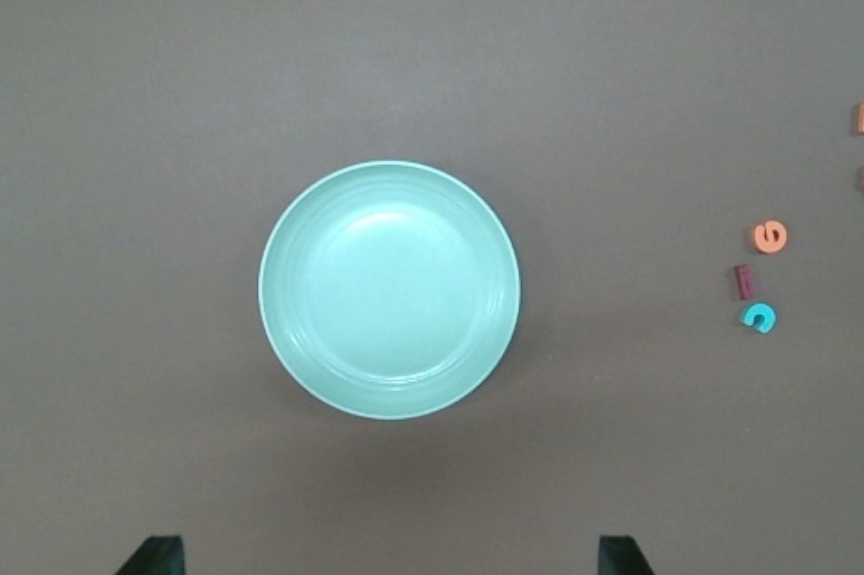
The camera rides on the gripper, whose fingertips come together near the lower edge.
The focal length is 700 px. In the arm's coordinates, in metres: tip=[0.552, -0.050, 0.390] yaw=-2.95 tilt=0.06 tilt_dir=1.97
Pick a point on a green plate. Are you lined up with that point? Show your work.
Green plate: at (387, 292)
Where the gripper would land: (418, 291)
Offset right in the image ≈ -0.024 m
Offset up in the image ≈ -0.001 m
Image right, in the arm's axes = (cos(yaw), sin(yaw)) = (cos(-2.95), sin(-2.95)) = (-0.982, -0.190)
Image up, in the arm's axes = (-sin(yaw), cos(yaw)) = (0.190, -0.982)
Move = offset right × image right + offset up × image up = -0.024 × (-0.982, -0.190) + (-0.001) × (0.190, -0.982) = (0.023, 0.006) m
Target = tip + move = (0.552, -0.050) + (0.023, 0.006) = (0.575, -0.044) m
Length of the move = √(0.023² + 0.006²) = 0.024 m
Lined up (within 0.02 m)? 0.024 ≥ 0.02, so no
